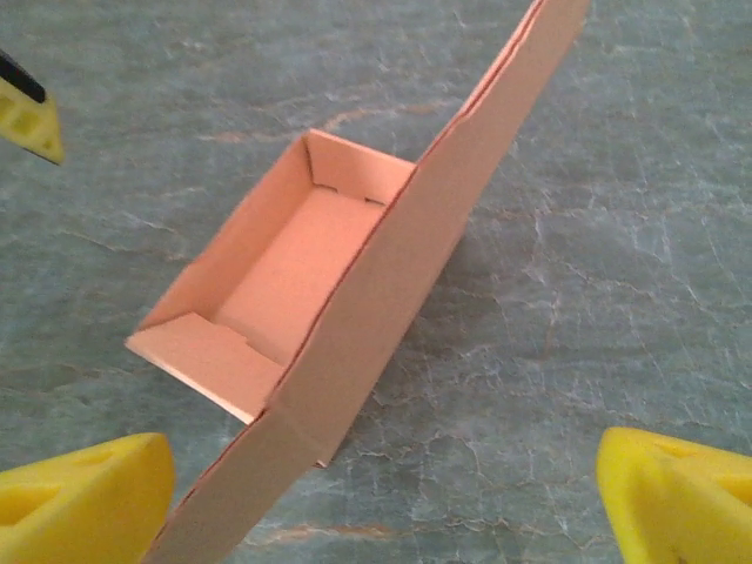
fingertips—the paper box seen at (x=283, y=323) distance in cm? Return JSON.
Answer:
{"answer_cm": 16.4}
